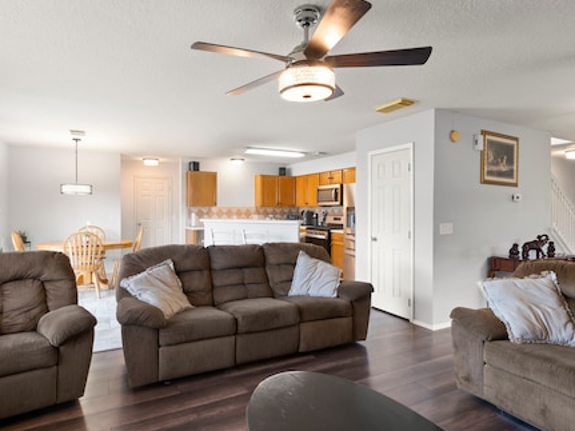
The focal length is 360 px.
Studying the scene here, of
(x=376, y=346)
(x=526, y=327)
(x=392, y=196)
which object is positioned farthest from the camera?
(x=392, y=196)

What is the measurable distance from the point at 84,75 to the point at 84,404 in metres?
2.52

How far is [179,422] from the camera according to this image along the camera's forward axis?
220 cm

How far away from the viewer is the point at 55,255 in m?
2.71

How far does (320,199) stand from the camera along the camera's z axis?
24.4 ft

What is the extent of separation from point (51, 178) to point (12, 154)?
71 centimetres

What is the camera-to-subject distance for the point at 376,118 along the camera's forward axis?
446cm

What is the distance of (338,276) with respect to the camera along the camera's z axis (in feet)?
12.0

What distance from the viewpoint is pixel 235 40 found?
7.66ft

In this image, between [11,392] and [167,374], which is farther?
[167,374]

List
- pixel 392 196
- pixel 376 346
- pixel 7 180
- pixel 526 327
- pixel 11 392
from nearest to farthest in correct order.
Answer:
pixel 11 392 → pixel 526 327 → pixel 376 346 → pixel 392 196 → pixel 7 180

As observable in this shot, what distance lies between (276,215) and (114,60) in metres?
6.32

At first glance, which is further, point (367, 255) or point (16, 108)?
point (367, 255)

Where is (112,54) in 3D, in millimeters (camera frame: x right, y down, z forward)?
(-1262, -1162, 2459)

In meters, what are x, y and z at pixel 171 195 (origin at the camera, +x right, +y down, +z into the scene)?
(-2.66, -0.46, 7.92)

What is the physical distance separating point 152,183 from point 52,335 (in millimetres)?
5919

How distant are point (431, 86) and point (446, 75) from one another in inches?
10.4

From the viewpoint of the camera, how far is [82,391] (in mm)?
2309

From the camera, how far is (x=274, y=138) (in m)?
5.61

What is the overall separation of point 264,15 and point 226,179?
6164mm

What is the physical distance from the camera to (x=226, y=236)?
655 cm

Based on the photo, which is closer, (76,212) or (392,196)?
(392,196)

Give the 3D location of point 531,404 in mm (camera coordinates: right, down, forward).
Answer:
(1420, 1110, 2251)
